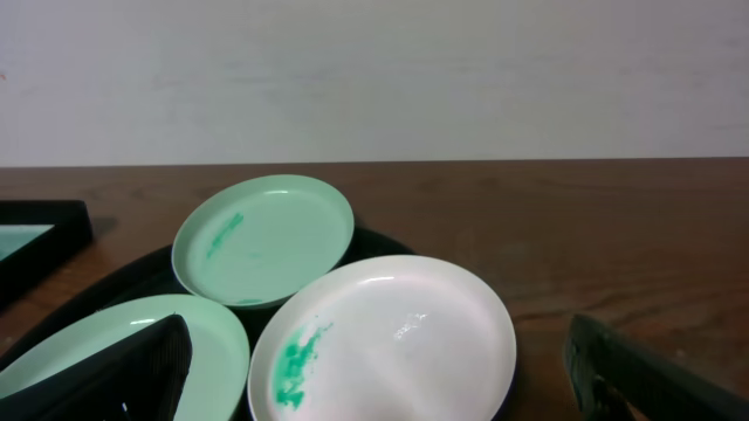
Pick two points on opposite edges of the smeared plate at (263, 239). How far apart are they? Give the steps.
Physical span ≈ 17.6 cm
Edges: (186, 287), (337, 190)
Apparent span = √((337 − 186)² + (287 − 190)²) = 179 px
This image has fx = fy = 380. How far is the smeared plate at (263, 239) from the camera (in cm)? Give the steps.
Depth = focal length × physical span ÷ apparent span = 380 × 17.6 ÷ 179 = 37.4 cm
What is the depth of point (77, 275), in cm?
41.0
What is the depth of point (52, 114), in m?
0.632
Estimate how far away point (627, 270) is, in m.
0.359
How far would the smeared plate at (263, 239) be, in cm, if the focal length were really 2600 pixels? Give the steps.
Depth = focal length × physical span ÷ apparent span = 2600 × 17.6 ÷ 179 = 255.6 cm
